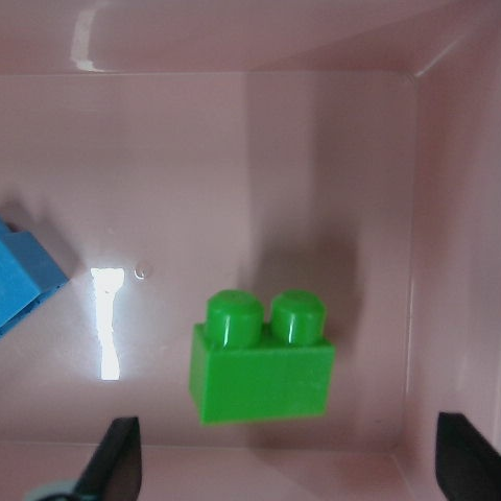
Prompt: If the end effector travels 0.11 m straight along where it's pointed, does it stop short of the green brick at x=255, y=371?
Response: No

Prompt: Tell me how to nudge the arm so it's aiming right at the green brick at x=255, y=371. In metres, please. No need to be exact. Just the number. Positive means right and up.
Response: [-0.01, 0.00]

